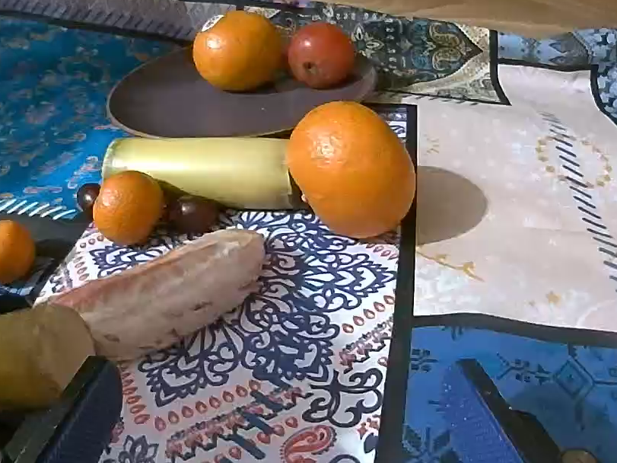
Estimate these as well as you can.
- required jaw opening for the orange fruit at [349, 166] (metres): 0.061
